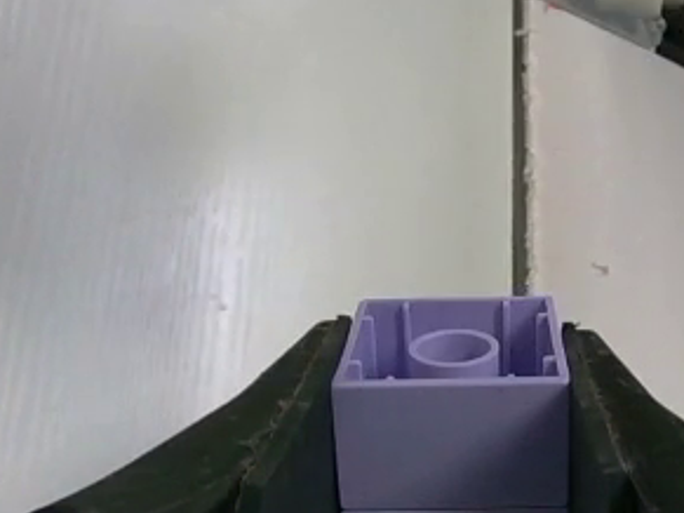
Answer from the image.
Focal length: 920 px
From the look of it, the purple brick at (452, 424) is 0.122 metres from the camera.
The distance between the lens and the spot at (619, 368) is 0.119 metres.
The distance from the camera to the spot at (102, 488) is 0.090 metres.
Looking through the camera, the spot at (363, 438) is about 0.125 metres away.
Checking the spot at (485, 469) against the spot at (8, 356), the farther from the camera turns out to be the spot at (8, 356).
